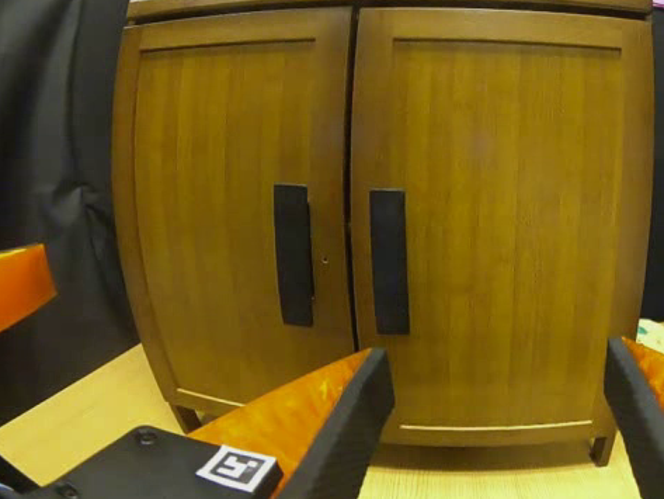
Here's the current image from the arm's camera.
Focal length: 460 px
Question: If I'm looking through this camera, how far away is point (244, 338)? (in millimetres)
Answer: 505 mm

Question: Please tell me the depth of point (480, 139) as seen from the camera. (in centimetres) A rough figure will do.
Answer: 37 cm

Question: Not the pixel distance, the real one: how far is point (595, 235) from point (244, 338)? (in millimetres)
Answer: 392 mm

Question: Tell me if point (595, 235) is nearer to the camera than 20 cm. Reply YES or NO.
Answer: NO

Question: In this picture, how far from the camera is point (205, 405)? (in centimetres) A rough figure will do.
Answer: 57 cm

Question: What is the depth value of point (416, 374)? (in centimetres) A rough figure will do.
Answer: 47 cm

